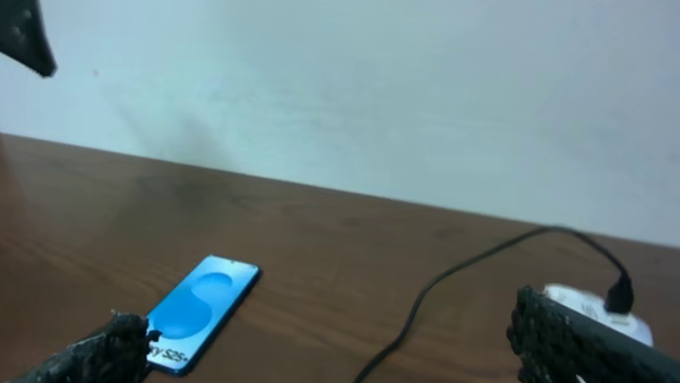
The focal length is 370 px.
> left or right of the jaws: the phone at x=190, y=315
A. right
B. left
B
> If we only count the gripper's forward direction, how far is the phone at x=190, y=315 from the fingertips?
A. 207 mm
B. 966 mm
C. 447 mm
A
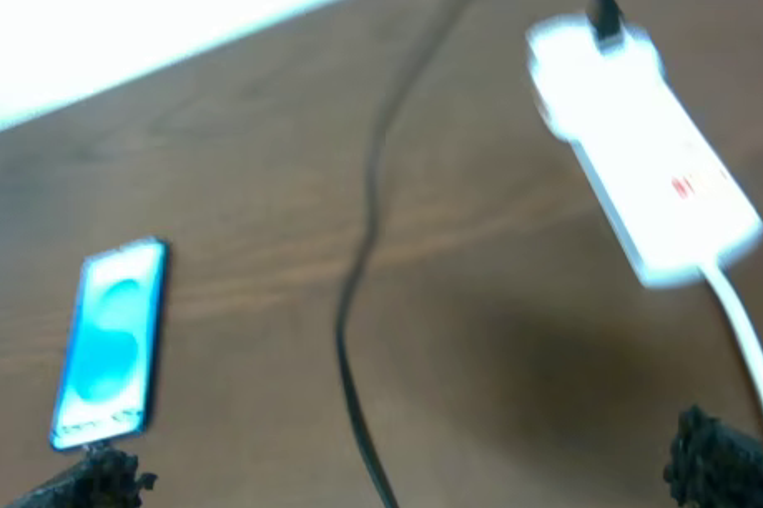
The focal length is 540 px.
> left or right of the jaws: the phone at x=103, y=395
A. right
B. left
B
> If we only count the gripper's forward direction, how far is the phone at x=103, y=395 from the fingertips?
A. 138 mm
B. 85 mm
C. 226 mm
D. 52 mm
C
